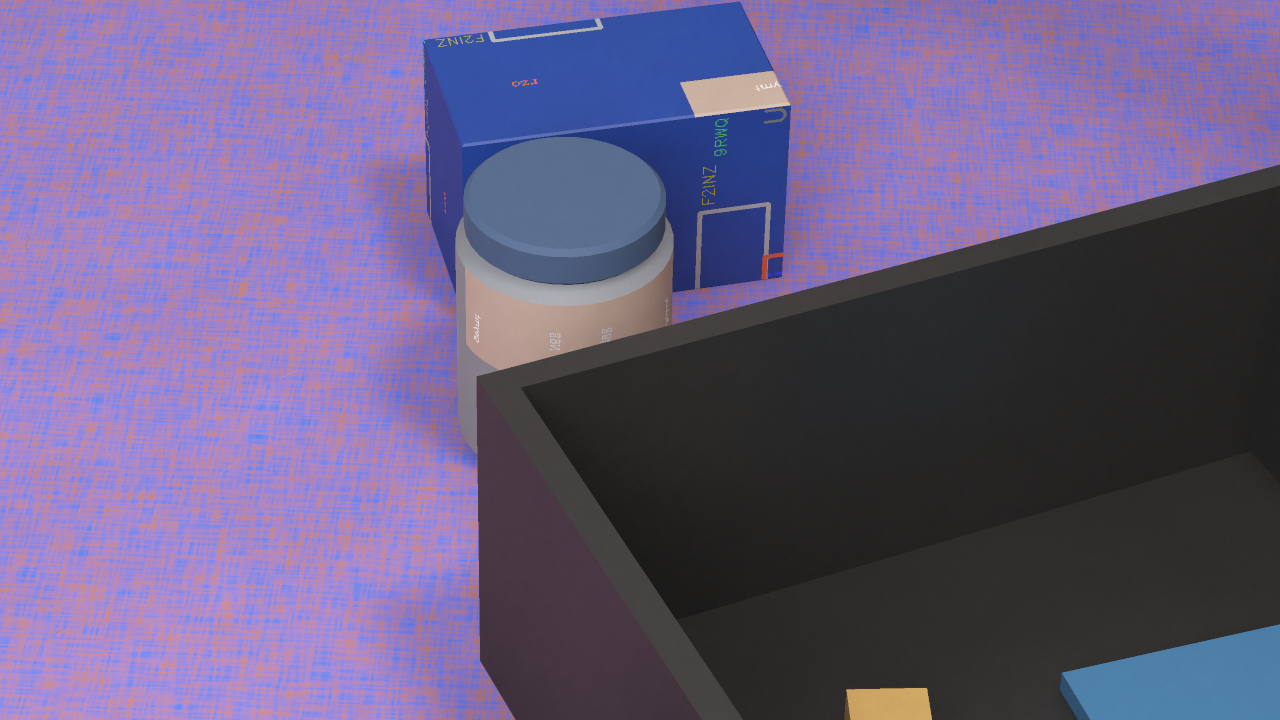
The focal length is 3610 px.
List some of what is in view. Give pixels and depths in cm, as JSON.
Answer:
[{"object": "box", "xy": [638, 103], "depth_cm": 130.5}]

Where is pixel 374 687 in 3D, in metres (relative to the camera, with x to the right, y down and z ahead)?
(-0.087, 0.107, 1.180)

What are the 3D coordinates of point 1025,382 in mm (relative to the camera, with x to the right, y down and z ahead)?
(129, 8, 1206)

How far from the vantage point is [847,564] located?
1.222m

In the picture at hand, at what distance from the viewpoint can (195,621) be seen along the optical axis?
1203 millimetres

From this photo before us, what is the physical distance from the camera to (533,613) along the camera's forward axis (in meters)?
1.121

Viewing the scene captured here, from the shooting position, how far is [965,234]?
138.1cm

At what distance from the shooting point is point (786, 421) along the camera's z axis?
116.9 cm

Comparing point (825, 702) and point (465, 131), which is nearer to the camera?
point (825, 702)

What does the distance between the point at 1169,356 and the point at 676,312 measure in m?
0.200

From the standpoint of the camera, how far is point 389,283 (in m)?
1.350

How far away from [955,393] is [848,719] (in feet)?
0.407

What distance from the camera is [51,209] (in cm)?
138.3

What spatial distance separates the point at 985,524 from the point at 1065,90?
0.279 meters

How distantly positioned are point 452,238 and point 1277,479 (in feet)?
1.025

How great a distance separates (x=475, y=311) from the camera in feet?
4.018

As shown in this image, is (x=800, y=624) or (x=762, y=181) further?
(x=762, y=181)

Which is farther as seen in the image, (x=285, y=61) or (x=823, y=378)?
(x=285, y=61)
